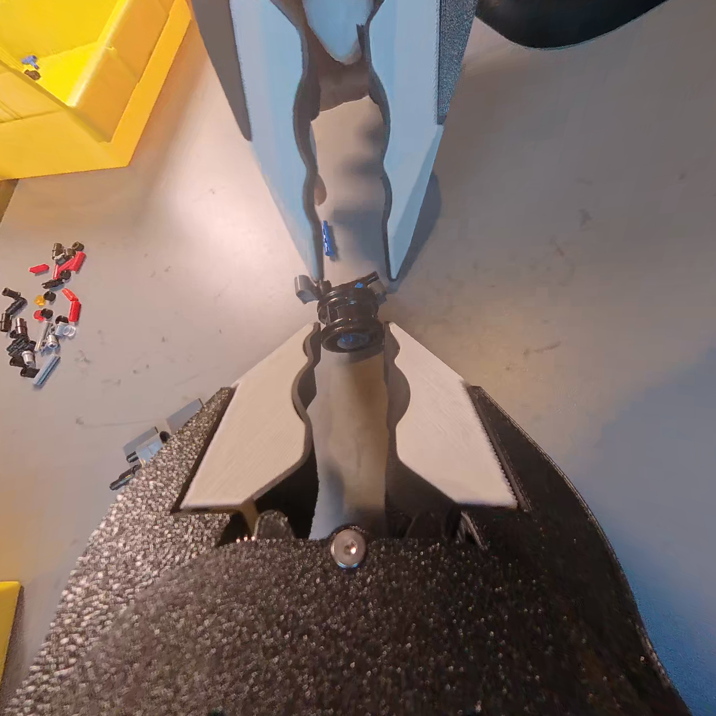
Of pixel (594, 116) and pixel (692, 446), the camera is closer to pixel (692, 446).
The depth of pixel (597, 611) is 4.8 cm.
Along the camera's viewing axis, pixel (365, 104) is 20.6 cm out.
